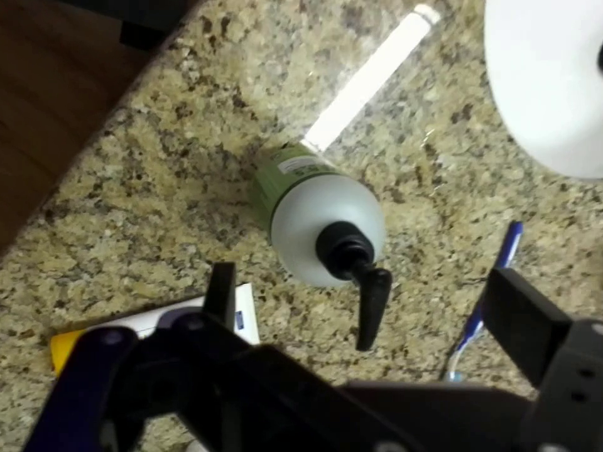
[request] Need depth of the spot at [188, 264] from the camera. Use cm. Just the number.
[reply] 37.6
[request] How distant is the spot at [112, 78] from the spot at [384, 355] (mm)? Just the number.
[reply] 922
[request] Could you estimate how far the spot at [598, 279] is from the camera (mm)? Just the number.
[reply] 478
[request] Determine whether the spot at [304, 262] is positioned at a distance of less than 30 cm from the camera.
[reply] Yes.
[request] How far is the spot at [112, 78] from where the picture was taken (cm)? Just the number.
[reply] 105.2
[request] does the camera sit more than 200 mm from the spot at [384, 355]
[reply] Yes.
